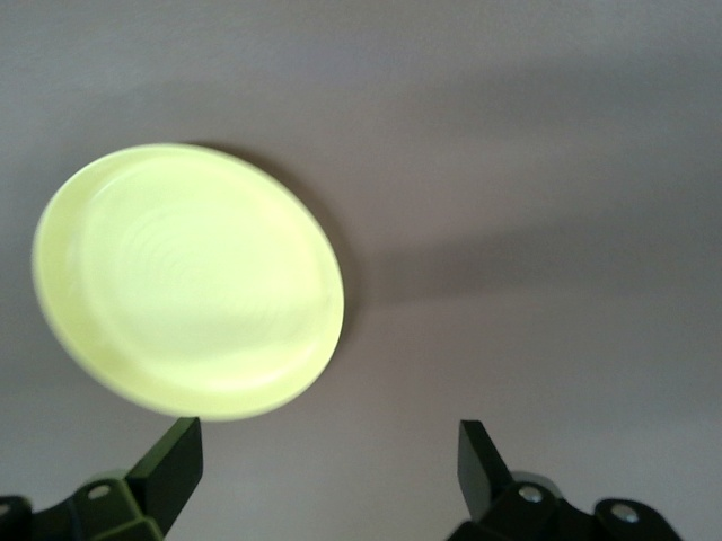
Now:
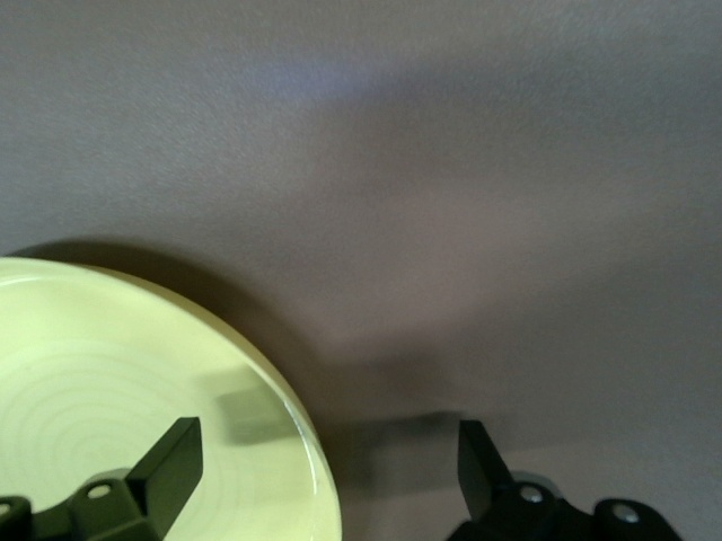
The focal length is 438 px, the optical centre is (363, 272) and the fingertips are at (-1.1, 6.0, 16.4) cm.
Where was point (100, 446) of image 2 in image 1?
[199, 273]
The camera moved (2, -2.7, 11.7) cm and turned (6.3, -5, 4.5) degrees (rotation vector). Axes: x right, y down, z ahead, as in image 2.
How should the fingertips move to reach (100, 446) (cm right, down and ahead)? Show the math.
In image 1: (199, 273)
Lens distortion: small
Corrected for the turn = (199, 273) rotated by (-6.3, 5, -4.5) degrees = (243, 332)
Parallax in x = 243 − 100 = 143 px
Pixels from centre = 243 − 363 = -120 px
Depth = (focal length × move right − pixels from centre × move ahead) / parallax = (438 × 2 − (-120) × 11.7) / 143 = (876 − (-1404)) / 143 = 2280 / 143 = 15.9 cm
Right of the camera ≈ -9.7 cm
Down from the camera ≈ 6.4 cm
Offset = (right, down, depth) − fingertips = (-9.7, 6.4, 15.9) − (-1.1, 6.0, 16.4) = (-8.6, 0.4, -0.5) cm
Is that point where the fingertips would close? no
